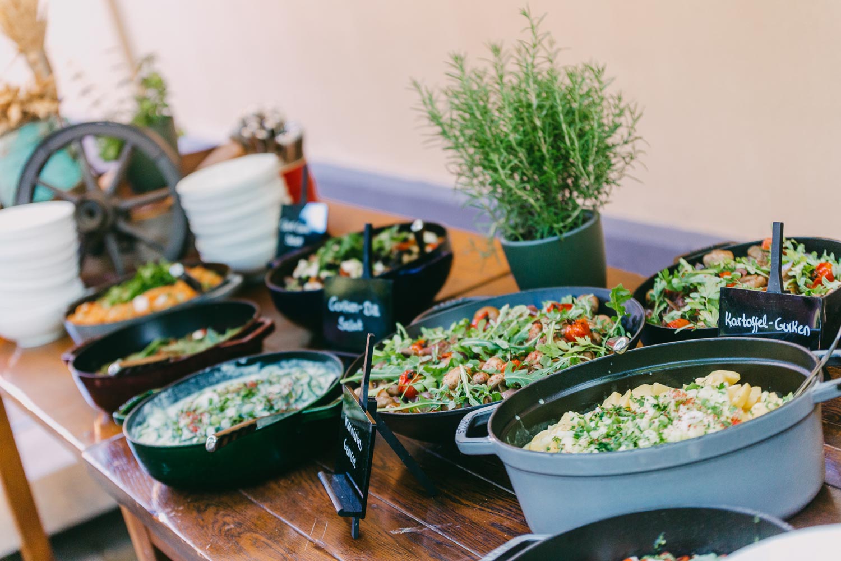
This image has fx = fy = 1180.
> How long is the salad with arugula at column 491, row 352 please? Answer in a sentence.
Based on the photo, the length of the salad with arugula at column 491, row 352 is estimated at 0.33 meters.
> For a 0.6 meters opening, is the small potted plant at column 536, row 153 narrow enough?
yes
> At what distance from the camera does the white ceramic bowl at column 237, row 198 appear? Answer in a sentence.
In this image, the depth of the white ceramic bowl at column 237, row 198 is roughly 2.09 meters.
